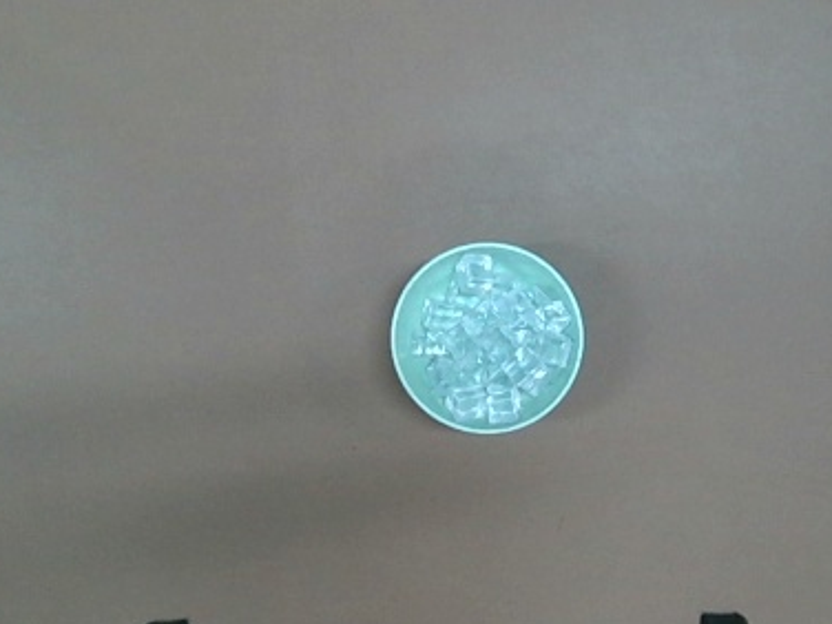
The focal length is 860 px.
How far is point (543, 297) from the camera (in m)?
0.611
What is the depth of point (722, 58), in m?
0.628
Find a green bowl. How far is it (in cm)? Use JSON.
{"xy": [527, 266], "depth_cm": 60.6}
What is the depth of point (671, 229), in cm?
64.0
